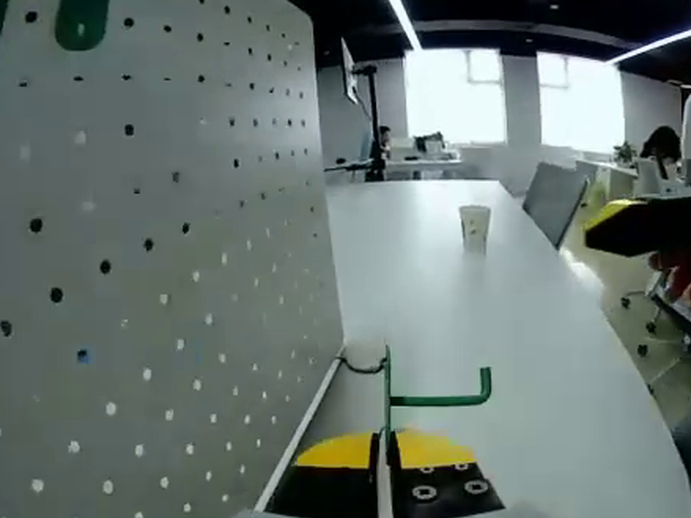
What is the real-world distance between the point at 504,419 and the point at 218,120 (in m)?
0.32

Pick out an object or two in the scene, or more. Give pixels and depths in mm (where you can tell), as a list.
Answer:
- pegboard [107, 303]: 108 mm
- green hook [439, 400]

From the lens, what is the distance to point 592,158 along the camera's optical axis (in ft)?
13.92

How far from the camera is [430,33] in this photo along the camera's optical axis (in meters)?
4.33

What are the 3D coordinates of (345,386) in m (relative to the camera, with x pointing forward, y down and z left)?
(0.331, 0.133, 0.002)

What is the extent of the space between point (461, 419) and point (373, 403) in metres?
0.09

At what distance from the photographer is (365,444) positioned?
0.09 meters

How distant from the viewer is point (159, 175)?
134mm

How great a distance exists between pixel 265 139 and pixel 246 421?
0.19m

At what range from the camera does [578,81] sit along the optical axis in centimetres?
407.4

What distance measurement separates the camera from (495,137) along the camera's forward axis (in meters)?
4.89

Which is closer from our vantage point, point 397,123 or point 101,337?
point 101,337

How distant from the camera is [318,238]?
318mm

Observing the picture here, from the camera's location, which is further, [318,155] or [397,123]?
[397,123]

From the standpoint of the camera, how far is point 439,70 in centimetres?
476.3

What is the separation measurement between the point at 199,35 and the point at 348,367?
13.42 inches

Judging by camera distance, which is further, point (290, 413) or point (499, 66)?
point (499, 66)

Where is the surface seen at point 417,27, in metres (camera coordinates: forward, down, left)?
(3.965, -3.435, -0.965)
